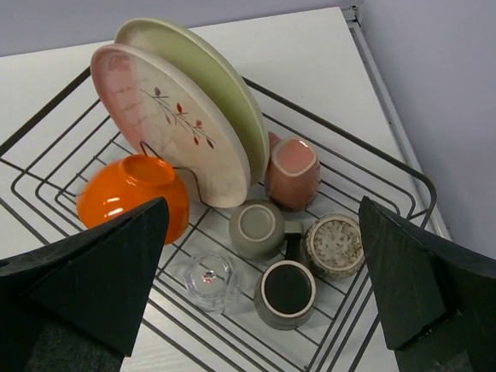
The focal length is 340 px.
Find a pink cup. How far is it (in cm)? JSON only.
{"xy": [293, 175], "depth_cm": 33.1}
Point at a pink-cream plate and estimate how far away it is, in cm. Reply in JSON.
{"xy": [161, 112], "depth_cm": 32.9}
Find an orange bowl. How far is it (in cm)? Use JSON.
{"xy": [137, 179], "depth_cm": 32.4}
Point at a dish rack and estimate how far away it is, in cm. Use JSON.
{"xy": [48, 160], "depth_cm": 46.2}
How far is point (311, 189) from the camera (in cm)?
36.3
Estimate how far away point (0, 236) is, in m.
0.418
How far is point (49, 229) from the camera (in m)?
0.422
